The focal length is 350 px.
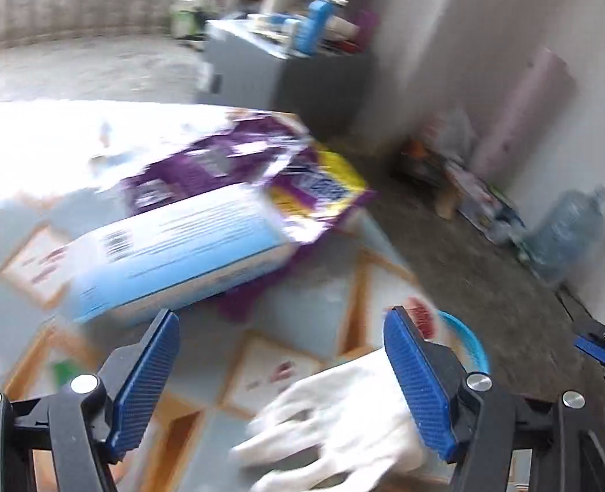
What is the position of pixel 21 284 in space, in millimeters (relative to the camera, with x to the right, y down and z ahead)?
(-221, 35, 213)

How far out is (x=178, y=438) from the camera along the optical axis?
0.636 ft

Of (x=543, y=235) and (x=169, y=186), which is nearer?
(x=169, y=186)

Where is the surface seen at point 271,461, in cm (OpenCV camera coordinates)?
(-1.8, 14.3, 20.2)

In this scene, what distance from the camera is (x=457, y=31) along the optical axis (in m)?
1.12

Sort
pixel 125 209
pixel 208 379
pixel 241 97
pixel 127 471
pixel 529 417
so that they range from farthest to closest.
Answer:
pixel 241 97
pixel 125 209
pixel 208 379
pixel 127 471
pixel 529 417

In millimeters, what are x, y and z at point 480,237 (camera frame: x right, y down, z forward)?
(730, -25, 1318)

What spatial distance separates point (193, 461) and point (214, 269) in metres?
0.13

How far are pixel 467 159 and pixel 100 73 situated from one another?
1773 mm

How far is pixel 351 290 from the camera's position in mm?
321

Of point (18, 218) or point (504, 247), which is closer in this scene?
point (18, 218)

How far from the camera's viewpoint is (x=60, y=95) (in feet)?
3.64

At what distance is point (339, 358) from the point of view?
0.892 ft

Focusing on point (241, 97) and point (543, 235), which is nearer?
point (241, 97)

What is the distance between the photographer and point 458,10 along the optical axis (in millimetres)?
1026

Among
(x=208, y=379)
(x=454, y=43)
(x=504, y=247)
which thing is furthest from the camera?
(x=504, y=247)

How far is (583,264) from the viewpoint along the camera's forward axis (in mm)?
1279

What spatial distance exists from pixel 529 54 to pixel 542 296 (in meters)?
1.08

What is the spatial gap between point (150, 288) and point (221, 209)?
84 mm

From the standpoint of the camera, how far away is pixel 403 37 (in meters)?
1.18

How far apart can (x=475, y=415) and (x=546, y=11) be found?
181.2 cm

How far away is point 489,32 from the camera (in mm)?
1185

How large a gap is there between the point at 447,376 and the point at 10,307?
0.28 meters
